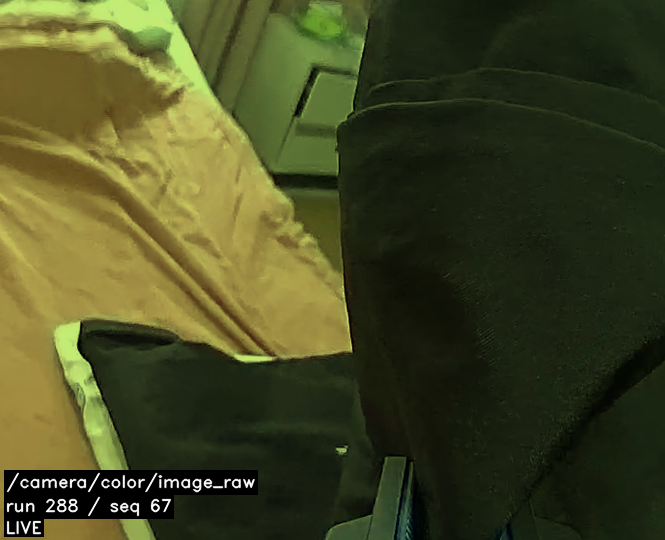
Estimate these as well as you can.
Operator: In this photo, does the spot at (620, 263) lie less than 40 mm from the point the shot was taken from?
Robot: nope
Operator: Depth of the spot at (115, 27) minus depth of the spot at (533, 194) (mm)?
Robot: approx. 805 mm
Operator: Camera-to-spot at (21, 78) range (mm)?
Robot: approx. 722 mm
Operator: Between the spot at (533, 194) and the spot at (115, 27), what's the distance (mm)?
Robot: approx. 990 mm
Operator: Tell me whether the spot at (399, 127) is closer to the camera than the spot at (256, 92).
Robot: yep
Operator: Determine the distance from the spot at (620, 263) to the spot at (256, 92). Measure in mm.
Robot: approx. 1670 mm
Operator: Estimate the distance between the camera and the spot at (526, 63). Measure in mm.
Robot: approx. 133 mm
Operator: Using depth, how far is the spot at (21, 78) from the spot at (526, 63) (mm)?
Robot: approx. 797 mm
